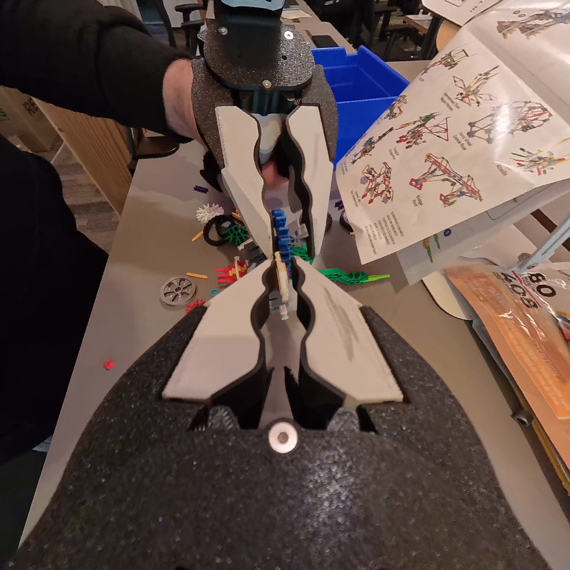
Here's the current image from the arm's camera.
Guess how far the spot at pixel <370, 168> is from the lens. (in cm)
around 22.1 cm
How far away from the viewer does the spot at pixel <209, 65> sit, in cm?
around 14.7 cm
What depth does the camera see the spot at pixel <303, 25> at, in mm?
around 1464 mm
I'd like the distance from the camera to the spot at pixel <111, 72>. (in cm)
around 23.1 cm
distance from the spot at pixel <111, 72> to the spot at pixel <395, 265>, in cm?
around 36.0 cm
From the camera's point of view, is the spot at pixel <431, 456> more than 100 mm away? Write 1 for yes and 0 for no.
0
